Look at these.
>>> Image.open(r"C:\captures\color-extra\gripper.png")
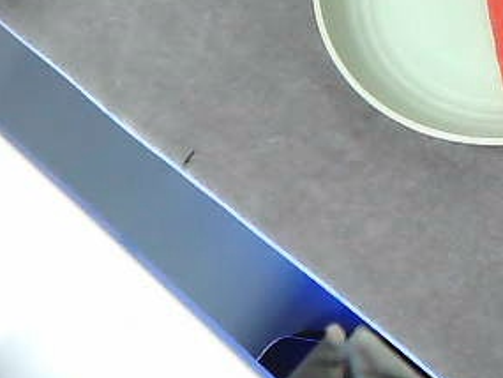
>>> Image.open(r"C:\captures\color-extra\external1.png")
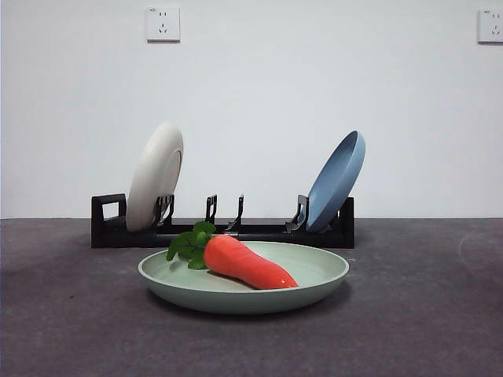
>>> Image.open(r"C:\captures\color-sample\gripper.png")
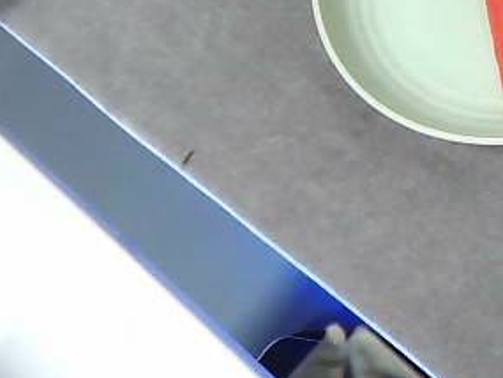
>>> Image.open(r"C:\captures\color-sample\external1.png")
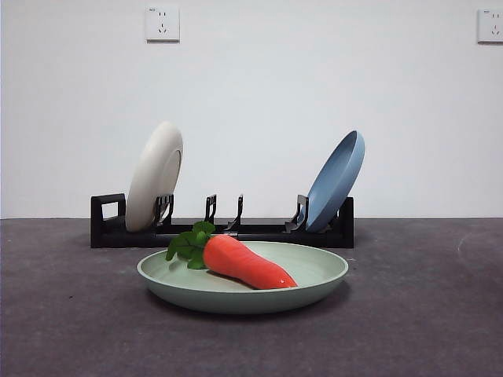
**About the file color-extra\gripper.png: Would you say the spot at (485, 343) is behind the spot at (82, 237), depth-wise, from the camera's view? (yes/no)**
No.

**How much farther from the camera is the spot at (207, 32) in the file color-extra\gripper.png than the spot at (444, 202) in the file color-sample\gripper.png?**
9 cm.

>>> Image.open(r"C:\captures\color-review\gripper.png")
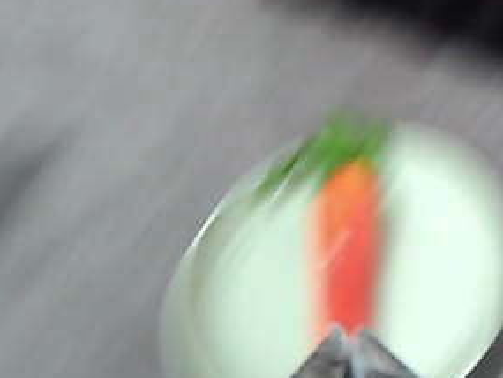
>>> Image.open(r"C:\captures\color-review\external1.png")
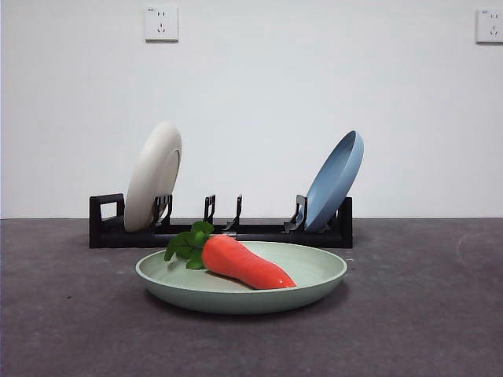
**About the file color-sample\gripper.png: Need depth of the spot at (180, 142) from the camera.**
About 44 cm.

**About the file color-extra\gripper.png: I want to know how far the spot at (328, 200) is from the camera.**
About 39 cm.

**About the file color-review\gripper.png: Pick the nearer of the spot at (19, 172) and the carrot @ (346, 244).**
The carrot @ (346, 244).

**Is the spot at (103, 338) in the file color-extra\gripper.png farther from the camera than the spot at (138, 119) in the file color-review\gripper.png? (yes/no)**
No.

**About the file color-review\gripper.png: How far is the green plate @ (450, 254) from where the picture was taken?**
About 47 cm.

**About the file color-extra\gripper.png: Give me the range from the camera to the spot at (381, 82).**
About 39 cm.

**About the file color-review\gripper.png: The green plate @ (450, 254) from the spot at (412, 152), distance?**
About 7 cm.

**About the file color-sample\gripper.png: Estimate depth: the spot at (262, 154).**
About 41 cm.

